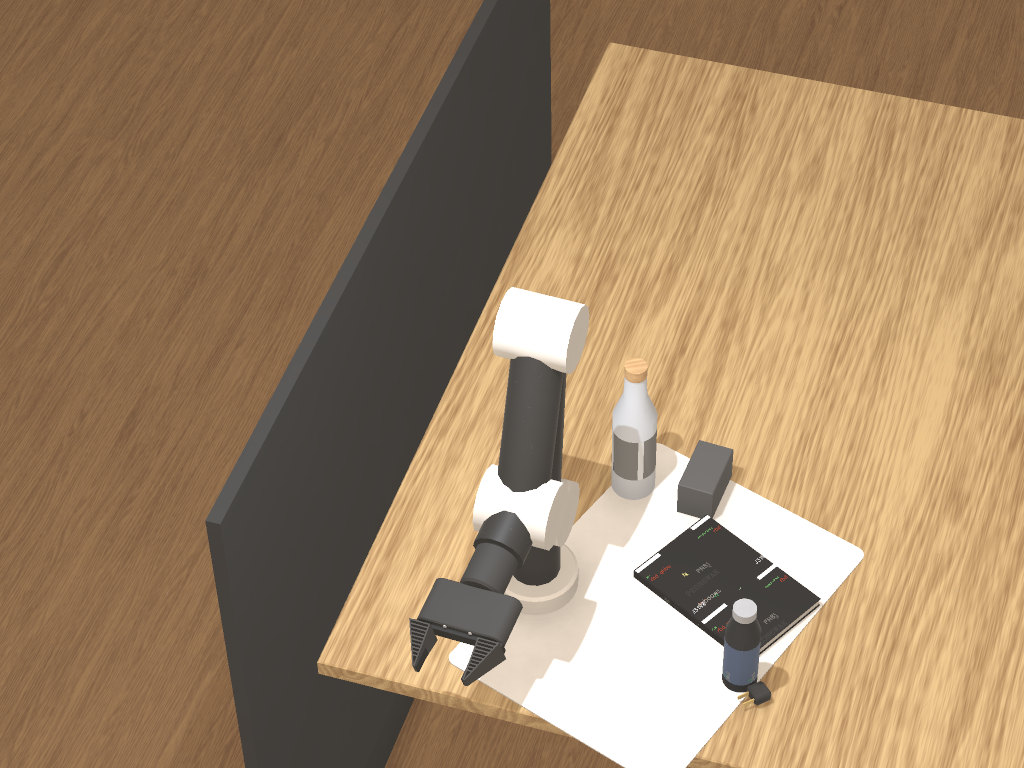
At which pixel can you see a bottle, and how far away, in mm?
(634, 436), 3345 mm

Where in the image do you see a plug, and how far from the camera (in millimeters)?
[756,694], 3184 millimeters

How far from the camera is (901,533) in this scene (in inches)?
133.45

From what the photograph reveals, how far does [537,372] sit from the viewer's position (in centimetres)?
302.3

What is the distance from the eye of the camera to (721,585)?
130.41 inches

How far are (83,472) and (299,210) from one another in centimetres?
79.1

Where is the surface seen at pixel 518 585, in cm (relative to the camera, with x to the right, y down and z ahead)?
(0.8, 26.3, 329.1)

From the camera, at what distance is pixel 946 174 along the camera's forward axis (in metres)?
3.892

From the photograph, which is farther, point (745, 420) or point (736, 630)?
point (745, 420)

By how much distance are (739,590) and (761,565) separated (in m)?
0.053

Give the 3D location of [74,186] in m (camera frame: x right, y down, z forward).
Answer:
(-0.897, -0.405, 5.165)

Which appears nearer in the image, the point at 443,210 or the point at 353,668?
the point at 353,668

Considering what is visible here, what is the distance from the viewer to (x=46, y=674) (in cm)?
429.5

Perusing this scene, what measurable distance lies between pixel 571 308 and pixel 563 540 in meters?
0.360

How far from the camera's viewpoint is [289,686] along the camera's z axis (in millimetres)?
3527

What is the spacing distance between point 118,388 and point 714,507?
5.600ft

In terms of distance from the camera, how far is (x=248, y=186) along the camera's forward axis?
515.5 centimetres

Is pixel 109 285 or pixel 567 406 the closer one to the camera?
pixel 567 406

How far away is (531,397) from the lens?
3.031 metres
